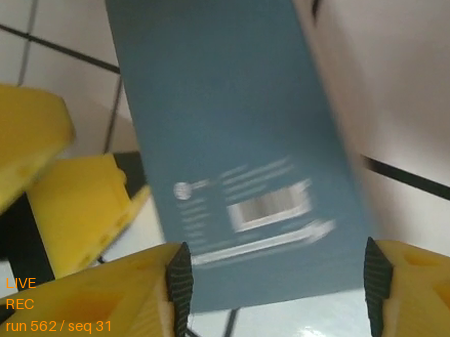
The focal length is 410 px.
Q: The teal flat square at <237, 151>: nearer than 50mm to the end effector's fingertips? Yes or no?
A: no
